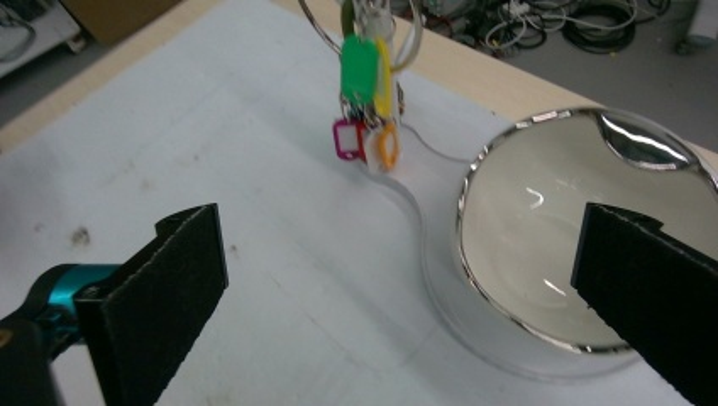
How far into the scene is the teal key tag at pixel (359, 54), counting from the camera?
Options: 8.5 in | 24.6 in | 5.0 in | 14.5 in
8.5 in

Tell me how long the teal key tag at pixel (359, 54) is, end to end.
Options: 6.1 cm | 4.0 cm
4.0 cm

